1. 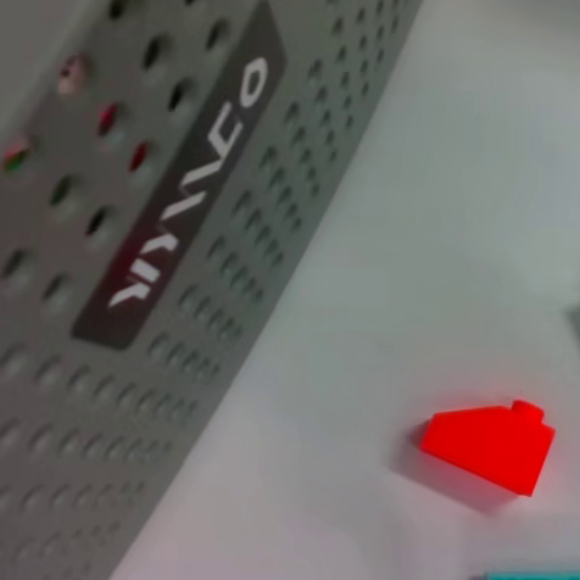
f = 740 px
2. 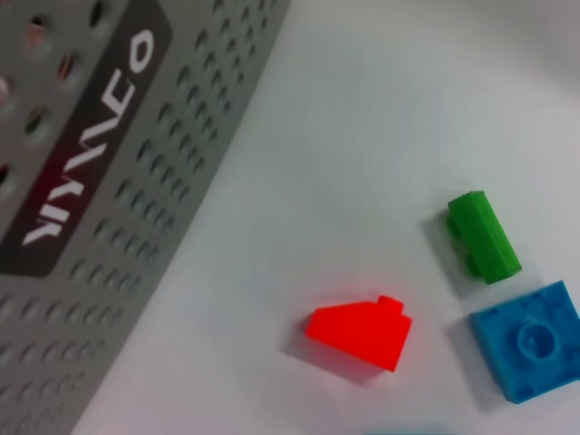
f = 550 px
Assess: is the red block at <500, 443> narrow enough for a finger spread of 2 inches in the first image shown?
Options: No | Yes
Yes
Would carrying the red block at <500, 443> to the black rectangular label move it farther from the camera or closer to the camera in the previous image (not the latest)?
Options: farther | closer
closer
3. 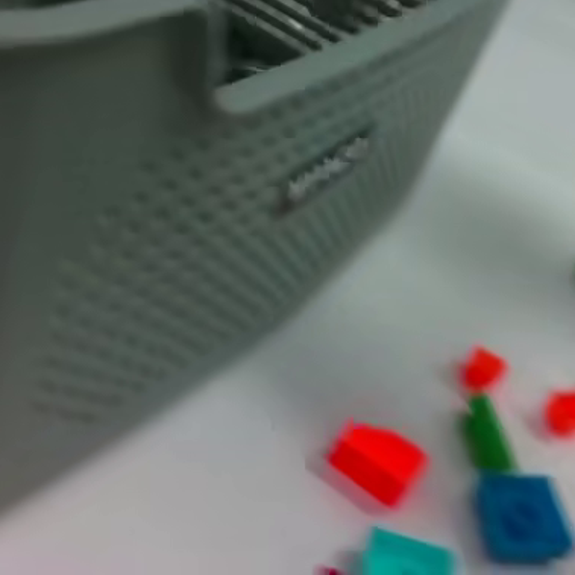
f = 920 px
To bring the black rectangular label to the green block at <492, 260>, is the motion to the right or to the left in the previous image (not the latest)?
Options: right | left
right
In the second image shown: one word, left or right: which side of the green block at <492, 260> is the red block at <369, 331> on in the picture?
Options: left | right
left
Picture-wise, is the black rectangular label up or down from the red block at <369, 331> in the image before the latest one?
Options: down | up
up
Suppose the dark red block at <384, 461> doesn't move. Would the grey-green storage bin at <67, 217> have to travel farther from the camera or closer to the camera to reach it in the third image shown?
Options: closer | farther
farther
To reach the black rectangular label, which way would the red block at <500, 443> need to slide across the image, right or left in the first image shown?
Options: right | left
left
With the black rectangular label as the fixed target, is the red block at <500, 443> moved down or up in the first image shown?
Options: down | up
up
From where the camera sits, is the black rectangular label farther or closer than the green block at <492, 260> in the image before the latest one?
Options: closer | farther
closer
